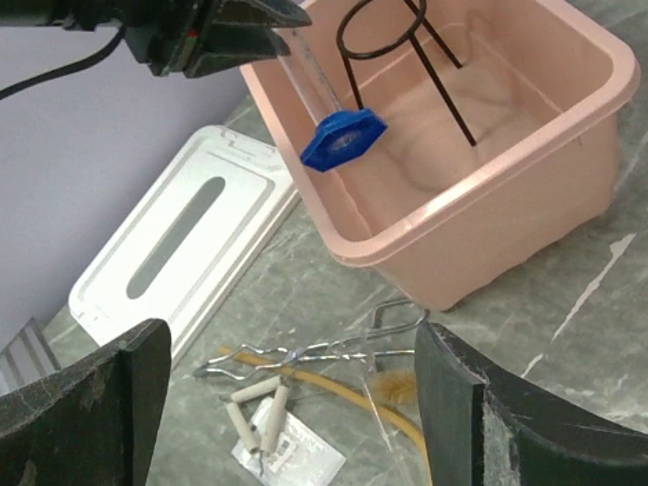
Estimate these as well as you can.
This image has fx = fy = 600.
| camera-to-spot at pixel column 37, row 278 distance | 73.6 cm |
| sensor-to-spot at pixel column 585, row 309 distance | 43.2 cm |
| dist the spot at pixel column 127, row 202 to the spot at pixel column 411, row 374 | 47.4 cm |
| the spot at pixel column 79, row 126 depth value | 69.0 cm |
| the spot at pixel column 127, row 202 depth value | 76.9 cm |
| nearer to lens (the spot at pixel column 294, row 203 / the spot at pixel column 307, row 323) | the spot at pixel column 307, row 323 |
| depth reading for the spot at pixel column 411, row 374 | 45.2 cm |
